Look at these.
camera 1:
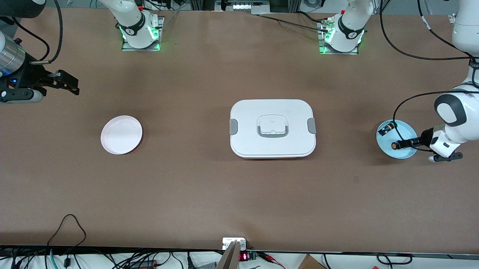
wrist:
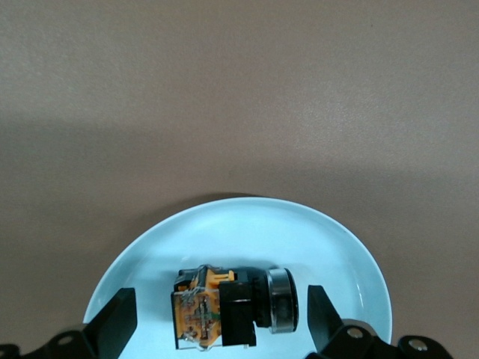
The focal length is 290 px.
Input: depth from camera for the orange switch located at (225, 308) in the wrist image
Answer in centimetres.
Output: Approx. 15.3 centimeters
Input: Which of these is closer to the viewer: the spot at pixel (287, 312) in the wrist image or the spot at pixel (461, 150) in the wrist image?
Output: The spot at pixel (287, 312) in the wrist image
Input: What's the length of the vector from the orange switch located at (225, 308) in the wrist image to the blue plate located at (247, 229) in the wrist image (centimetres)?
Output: Approx. 4.6 centimeters
